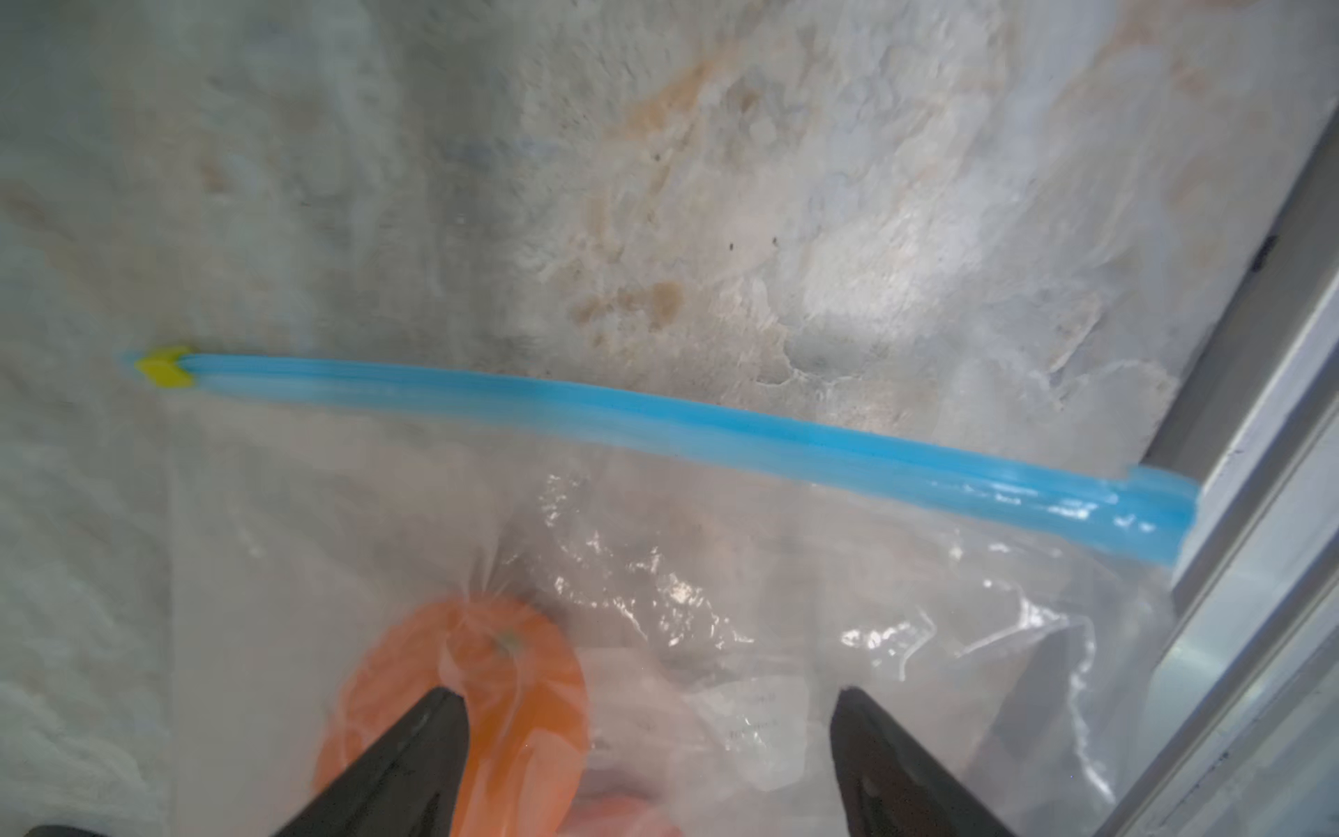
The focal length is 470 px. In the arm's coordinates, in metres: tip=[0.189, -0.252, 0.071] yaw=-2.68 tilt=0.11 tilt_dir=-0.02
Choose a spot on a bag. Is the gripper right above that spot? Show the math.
Bag: pixel (644, 568)
Spot straight below the gripper: (669, 521)
Gap right in the image ≈ -0.008 m
Gap up in the image ≈ -0.018 m
Image right, in the arm's axes = (cos(yaw), sin(yaw)) = (cos(-2.68), sin(-2.68)) = (-0.895, -0.445)
Image up, in the arm's axes = (-sin(yaw), cos(yaw)) = (0.445, -0.895)
Move = gap right · image right + gap up · image up = -0.008 · (-0.895, -0.445) + (-0.018) · (0.445, -0.895) = (-0.001, 0.020) m
New position = tip + move = (0.189, -0.252) + (-0.001, 0.020) = (0.188, -0.232) m
Distance to move = √((-0.001)² + 0.020²) = 0.02002 m
Lined up (within 0.02 m)? 0.02002 ≥ 0.02, so no
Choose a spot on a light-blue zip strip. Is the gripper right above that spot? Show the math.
Light-blue zip strip: pixel (872, 460)
Spot straight below the gripper: (669, 521)
Gap right in the image ≈ 0.059 m
Gap up in the image ≈ 0.024 m
Image right, in the arm's axes = (cos(yaw), sin(yaw)) = (cos(-2.68), sin(-2.68)) = (-0.895, -0.445)
Image up, in the arm's axes = (-sin(yaw), cos(yaw)) = (0.445, -0.895)
Move = gap right · image right + gap up · image up = 0.059 · (-0.895, -0.445) + 0.024 · (0.445, -0.895) = (-0.042, -0.048) m
New position = tip + move = (0.189, -0.252) + (-0.042, -0.048) = (0.147, -0.300) m
Distance to move = √((-0.042)² + (-0.048)²) = 0.064 m
Lined up (within 0.02 m)? 0.064 ≥ 0.02, so no
